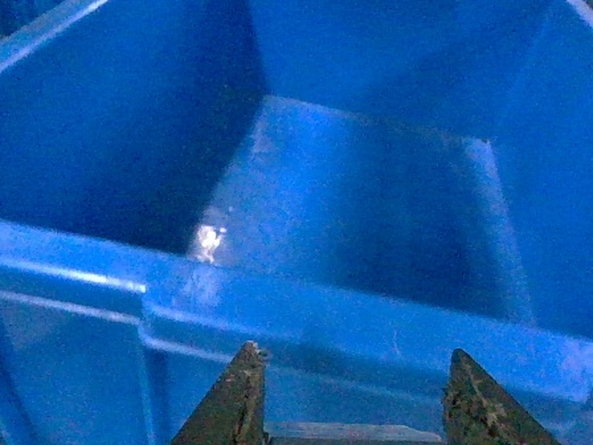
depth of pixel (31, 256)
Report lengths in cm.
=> 14.7 centimetres.
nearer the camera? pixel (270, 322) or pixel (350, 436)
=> Pixel (350, 436).
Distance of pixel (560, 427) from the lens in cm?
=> 14.1 centimetres.
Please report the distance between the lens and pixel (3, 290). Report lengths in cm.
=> 15.1 centimetres.
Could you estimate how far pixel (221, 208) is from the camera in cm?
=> 45.2 centimetres.
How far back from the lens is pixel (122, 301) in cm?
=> 14.6 centimetres.
